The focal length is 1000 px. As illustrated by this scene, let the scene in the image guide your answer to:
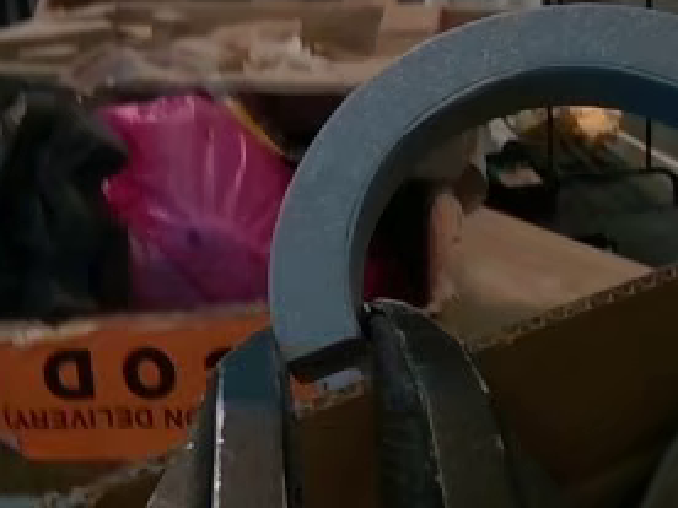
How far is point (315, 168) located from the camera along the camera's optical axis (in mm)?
116

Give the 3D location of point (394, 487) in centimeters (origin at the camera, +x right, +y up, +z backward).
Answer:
(0.5, -2.0, -8.6)

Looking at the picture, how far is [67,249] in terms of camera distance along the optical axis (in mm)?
367

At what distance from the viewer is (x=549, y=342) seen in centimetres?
24.7

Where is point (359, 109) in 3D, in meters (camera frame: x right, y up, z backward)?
(0.002, 0.017, -0.117)

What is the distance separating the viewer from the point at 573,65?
112 millimetres

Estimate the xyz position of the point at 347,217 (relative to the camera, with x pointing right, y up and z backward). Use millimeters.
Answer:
(1, 4, -112)

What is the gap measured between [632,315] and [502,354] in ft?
0.140

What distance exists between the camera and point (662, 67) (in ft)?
0.367

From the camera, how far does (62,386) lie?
0.357 m

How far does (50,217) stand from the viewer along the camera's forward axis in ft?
1.217

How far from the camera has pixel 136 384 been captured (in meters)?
0.356

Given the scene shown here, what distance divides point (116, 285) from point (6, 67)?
0.524 feet

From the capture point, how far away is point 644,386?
27.2cm

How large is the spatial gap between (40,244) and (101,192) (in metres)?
0.032
